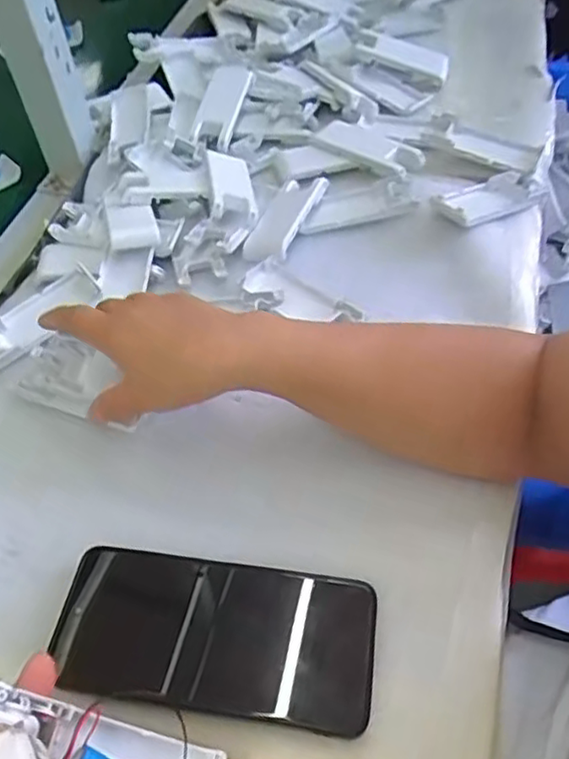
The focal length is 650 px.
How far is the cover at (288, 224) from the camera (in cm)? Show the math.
Edge pixels: (244, 259), (327, 180)
Physical span ≈ 9.6 cm
Apparent span = √((327 − 244)² + (259 − 180)²) = 115 px
Distance from the camera = focal length × physical span ÷ apparent span = 650 × 9.6 ÷ 115 = 54.3 cm
